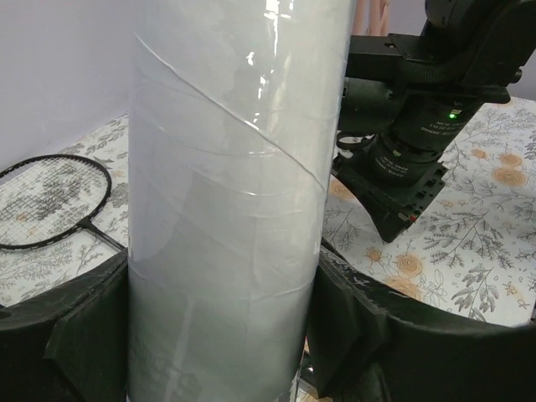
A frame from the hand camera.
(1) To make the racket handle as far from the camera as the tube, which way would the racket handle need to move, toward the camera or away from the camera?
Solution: toward the camera
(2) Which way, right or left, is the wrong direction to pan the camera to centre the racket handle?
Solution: right
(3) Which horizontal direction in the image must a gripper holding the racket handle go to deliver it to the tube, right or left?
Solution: right
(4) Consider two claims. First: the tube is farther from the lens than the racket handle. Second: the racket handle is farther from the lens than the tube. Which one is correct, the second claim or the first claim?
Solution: the second claim
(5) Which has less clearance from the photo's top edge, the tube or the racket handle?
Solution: the tube
